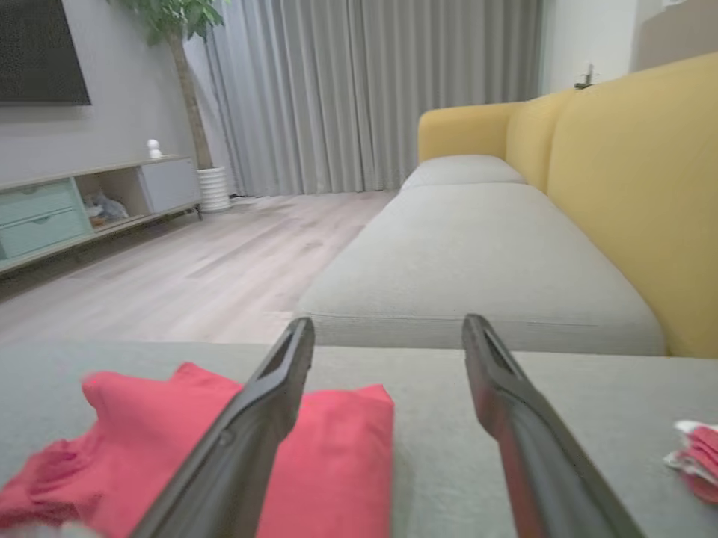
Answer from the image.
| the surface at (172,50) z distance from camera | 322 cm |
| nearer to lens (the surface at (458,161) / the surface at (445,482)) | The surface at (445,482) |
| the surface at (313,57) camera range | 343 cm |
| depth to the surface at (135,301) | 157 cm |
